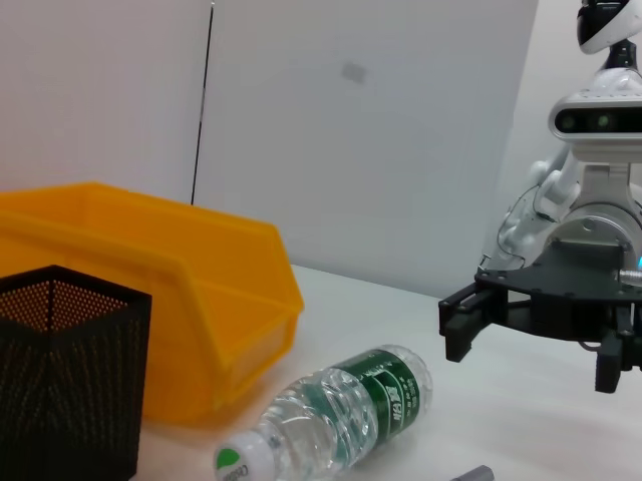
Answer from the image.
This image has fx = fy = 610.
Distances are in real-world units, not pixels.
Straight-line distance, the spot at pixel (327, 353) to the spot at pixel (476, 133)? 14.3 inches
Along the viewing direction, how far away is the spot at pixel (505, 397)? 20.7 inches
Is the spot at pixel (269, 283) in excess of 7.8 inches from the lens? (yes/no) yes
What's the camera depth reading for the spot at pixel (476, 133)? 29.8 inches
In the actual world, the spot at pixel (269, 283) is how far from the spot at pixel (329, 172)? 13.5 inches
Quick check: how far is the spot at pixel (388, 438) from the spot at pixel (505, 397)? 6.8 inches
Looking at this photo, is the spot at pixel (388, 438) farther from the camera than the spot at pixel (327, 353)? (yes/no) no
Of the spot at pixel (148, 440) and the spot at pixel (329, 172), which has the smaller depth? the spot at pixel (148, 440)
